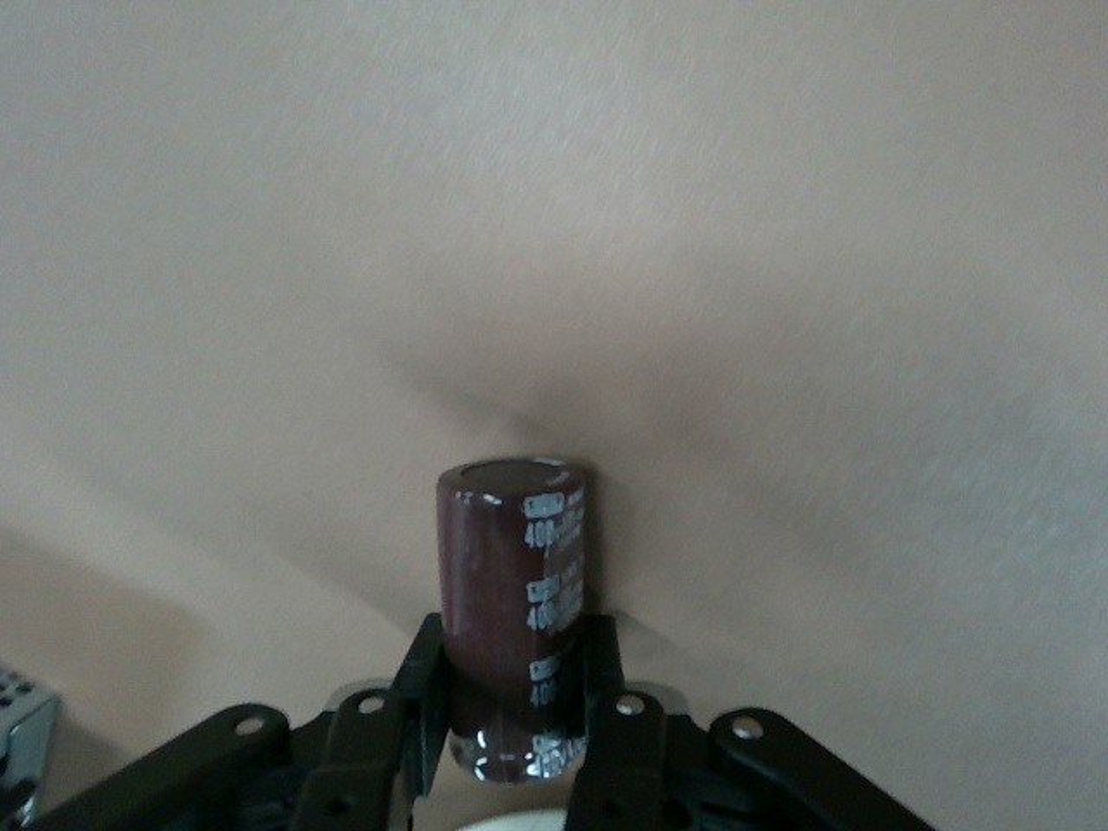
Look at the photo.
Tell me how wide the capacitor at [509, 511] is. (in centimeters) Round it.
3 centimeters.
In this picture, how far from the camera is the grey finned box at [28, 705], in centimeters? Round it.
19 centimeters.
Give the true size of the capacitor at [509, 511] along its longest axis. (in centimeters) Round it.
7 centimeters.
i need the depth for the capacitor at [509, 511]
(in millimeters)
128 millimeters.
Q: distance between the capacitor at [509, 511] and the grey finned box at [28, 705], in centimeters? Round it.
17 centimeters.
